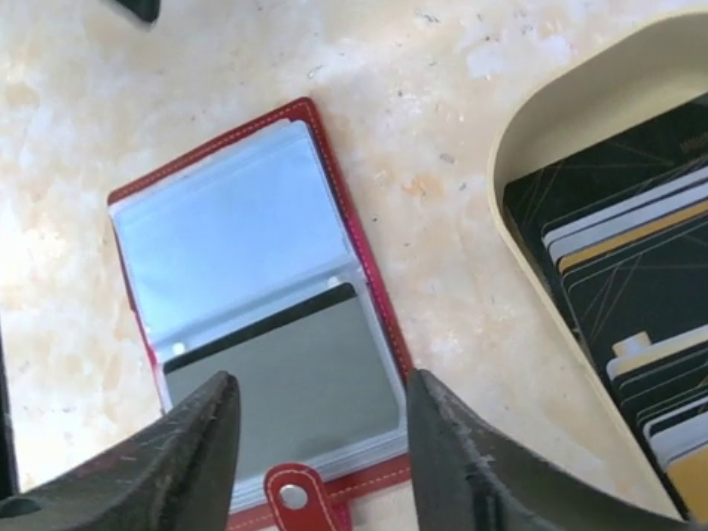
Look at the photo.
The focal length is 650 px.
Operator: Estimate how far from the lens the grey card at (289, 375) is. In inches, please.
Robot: 9.6 in.
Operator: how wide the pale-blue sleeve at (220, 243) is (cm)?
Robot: 6.0 cm.
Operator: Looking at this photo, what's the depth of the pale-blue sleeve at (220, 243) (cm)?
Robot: 26.3 cm.
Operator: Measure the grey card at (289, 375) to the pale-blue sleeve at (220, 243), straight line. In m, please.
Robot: 0.063 m.
